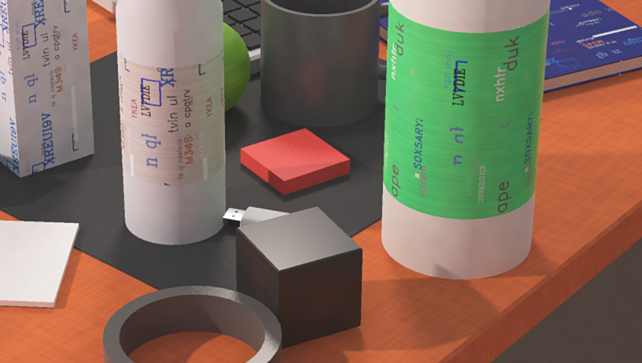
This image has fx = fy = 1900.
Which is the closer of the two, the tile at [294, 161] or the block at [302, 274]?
The block.

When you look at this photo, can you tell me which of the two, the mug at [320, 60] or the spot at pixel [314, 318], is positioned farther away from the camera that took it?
The mug at [320, 60].

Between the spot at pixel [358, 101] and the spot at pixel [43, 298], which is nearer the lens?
The spot at pixel [43, 298].

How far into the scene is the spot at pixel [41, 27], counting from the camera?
114 centimeters.

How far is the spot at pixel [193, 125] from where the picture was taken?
107 centimeters.

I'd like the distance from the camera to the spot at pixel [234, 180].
118 centimeters.

